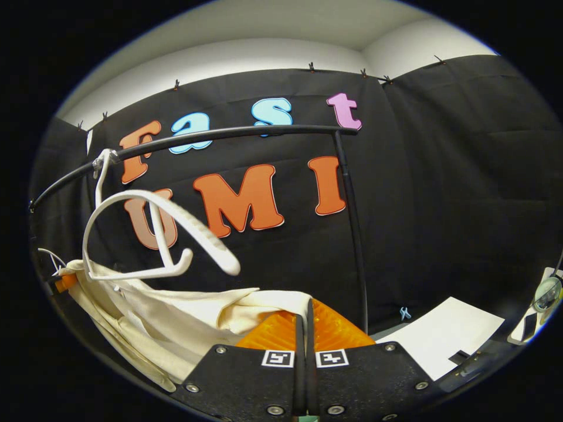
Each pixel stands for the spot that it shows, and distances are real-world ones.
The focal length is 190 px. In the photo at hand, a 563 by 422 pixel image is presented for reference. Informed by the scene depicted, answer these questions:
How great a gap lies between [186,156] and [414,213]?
4.532 ft

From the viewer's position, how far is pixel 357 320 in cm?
99.3

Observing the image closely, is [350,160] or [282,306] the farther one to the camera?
[350,160]

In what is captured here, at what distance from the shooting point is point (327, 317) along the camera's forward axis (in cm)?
10.0

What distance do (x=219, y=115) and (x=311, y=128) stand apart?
71.3 cm

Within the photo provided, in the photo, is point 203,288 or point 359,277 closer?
point 359,277

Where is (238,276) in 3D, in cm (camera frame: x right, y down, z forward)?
(-21.8, 36.5, 86.0)

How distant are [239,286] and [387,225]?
0.910m

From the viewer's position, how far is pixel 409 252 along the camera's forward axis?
39.51 inches

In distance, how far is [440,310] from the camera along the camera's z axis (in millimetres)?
460

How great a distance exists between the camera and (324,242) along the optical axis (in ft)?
2.974

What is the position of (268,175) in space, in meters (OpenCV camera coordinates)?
(-0.061, -0.181, 0.826)

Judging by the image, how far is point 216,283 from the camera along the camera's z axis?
2.794 ft

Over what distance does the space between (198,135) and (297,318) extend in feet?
0.874

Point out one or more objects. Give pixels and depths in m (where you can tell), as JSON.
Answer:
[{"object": "rail", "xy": [207, 136], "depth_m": 0.231}, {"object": "small blue clip", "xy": [404, 313], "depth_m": 1.016}, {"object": "white sheet", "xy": [447, 336]}, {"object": "bare white hanger", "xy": [160, 234]}]

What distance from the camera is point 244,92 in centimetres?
79.1

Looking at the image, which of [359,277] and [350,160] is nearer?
[359,277]

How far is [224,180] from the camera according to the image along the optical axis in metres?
0.798
